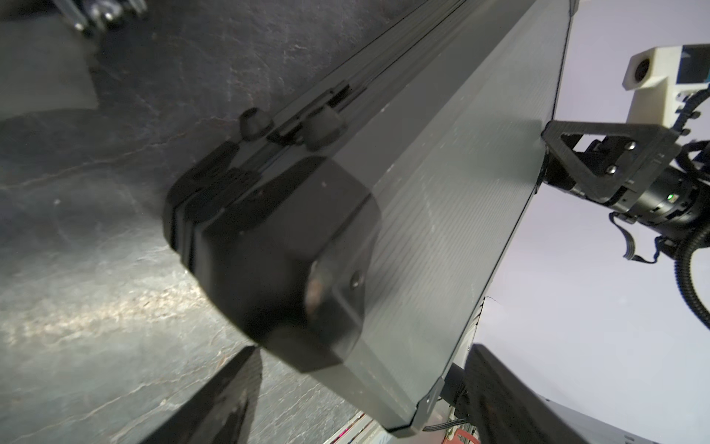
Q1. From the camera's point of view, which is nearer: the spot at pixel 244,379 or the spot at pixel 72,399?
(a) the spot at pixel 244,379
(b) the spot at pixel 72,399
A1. a

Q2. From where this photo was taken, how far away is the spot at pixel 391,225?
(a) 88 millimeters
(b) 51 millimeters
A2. a

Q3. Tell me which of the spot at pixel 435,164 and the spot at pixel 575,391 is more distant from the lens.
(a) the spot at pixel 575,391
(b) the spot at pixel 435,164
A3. a

